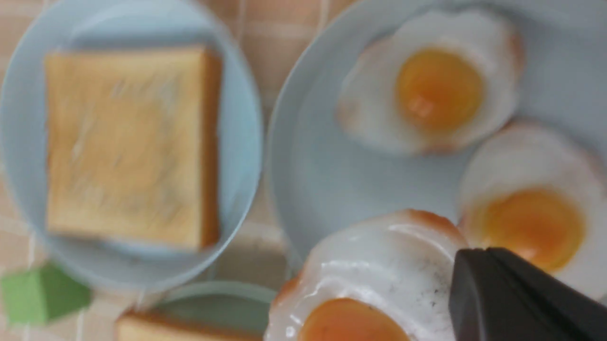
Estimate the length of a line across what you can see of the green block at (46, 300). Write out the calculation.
Real size ≈ 3.2 cm
Opposite edges: (38, 268), (52, 320)
Size in pixels = √((52 - 38)² + (320 - 268)²) = 54 px
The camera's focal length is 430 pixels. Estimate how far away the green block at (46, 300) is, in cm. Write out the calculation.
Depth = focal length · real size / size in pixels = 430 · 3.2 / 54 = 25.5 cm
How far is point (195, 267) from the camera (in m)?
0.249
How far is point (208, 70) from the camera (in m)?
0.234
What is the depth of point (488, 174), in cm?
19.9
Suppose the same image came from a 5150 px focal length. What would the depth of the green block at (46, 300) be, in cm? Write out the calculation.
Depth = focal length · real size / size in pixels = 5150 · 3.2 / 54 = 305.2 cm
